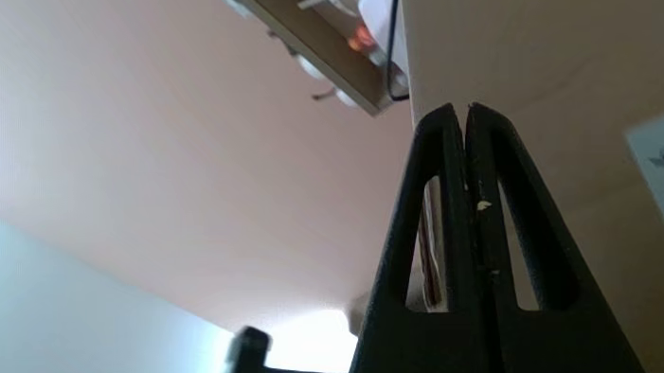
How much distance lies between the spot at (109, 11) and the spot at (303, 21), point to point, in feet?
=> 1.6 ft
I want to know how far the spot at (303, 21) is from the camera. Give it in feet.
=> 4.1 ft
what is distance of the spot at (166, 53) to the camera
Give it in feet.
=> 4.9 ft
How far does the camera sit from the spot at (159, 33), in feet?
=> 4.8 ft
